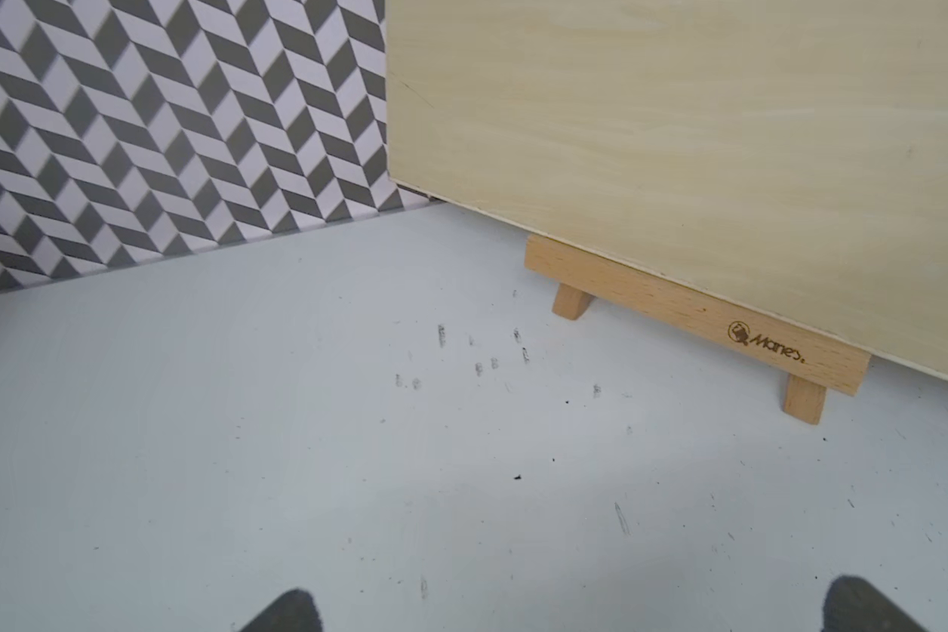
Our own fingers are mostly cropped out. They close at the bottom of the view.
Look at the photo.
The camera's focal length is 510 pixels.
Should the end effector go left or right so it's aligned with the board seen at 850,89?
right
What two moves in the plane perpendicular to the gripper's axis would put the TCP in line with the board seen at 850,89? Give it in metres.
right by 0.130 m and up by 0.075 m
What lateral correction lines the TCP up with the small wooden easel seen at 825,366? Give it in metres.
right by 0.143 m
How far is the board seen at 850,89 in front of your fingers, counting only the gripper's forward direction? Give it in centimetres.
16.8 cm
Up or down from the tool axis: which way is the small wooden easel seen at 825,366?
down
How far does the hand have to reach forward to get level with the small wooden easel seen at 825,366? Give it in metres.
0.154 m
